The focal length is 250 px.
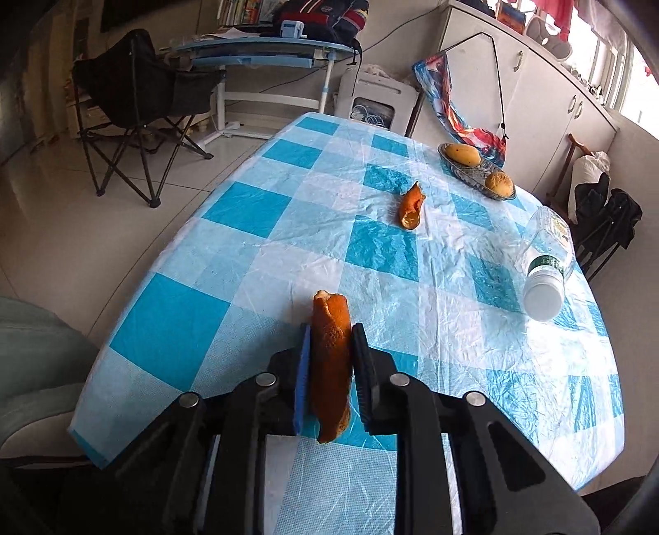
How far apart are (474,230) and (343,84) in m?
1.020

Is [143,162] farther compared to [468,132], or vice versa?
[468,132]

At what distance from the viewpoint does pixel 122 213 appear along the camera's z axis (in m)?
0.709

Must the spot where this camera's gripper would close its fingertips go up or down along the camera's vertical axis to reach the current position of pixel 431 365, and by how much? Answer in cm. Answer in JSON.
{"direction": "down", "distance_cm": 2.0}

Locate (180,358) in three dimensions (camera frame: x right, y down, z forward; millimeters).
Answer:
(-71, 44, 101)

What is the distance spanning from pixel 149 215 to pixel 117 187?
351mm

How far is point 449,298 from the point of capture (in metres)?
0.160

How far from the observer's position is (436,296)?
15.9 cm

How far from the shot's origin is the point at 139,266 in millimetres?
598

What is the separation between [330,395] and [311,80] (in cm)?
139.7

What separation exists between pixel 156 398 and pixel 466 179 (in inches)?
15.07

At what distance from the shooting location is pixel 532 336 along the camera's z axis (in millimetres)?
149

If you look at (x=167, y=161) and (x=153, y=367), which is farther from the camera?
(x=167, y=161)

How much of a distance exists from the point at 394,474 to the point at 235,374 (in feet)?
0.286

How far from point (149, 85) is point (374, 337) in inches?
34.97

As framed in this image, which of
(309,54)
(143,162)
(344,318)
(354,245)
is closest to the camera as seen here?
(344,318)

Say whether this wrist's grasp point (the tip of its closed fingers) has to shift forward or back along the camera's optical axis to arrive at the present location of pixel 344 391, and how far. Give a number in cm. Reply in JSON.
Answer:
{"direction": "back", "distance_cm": 3.6}

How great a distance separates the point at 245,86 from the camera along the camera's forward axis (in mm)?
1103

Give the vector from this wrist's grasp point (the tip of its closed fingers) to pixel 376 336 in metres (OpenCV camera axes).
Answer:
(0.026, 0.002, 0.001)

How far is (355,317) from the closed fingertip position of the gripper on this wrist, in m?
0.018

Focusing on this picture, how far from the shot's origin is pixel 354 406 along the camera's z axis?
0.343 feet

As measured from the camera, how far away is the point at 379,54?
2.991 ft

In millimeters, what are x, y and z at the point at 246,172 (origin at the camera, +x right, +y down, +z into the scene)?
(-74, -86, 212)

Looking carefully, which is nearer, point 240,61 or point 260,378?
point 260,378

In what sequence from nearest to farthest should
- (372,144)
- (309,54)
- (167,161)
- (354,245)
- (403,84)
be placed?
(354,245)
(372,144)
(309,54)
(403,84)
(167,161)

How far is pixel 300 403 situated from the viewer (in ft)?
0.236

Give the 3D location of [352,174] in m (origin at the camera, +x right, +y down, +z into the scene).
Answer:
(0.025, -0.094, 0.245)
